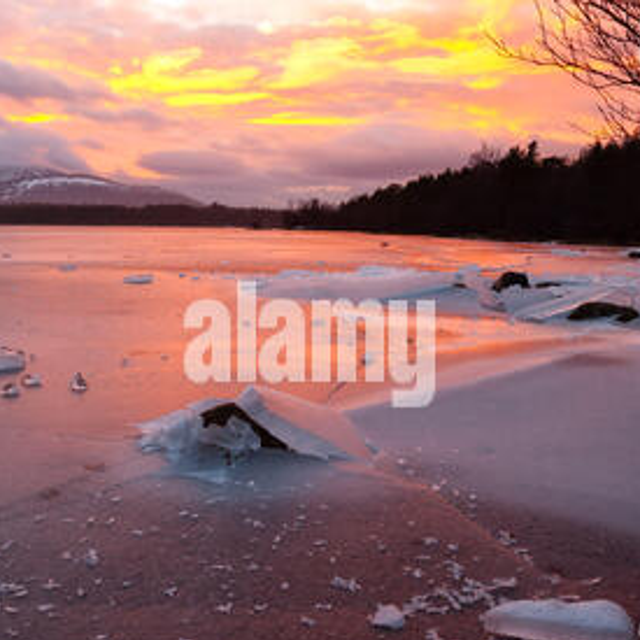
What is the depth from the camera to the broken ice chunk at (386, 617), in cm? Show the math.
Edge pixels: (370, 618), (406, 618)
Physical size across the line of sight ≈ 11.2 cm
Size in pixels = 406 − 370 = 36 px
Focal length ≈ 620 px
Depth = focal length × physical size ÷ size in pixels = 620 × 11.2 ÷ 36 = 192.9 cm
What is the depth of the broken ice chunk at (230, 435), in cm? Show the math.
Edge pixels: (199, 437), (260, 437)
Physical size across the line of sight ≈ 32.4 cm
Size in pixels = 260 − 199 = 61 px
Depth = focal length × physical size ÷ size in pixels = 620 × 32.4 ÷ 61 = 329.3 cm
